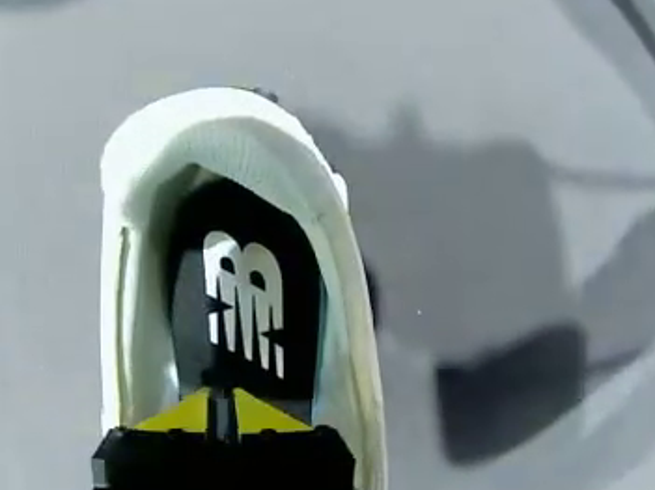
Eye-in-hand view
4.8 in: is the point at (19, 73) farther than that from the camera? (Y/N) Y
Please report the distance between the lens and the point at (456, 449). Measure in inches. approx. 8.1 in
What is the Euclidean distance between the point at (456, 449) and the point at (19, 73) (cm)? approx. 34.1 cm
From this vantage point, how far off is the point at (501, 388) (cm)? approx. 20.9 cm
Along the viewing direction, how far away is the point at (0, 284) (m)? approx. 0.162 m
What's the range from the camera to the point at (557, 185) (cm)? approx. 21.1 cm
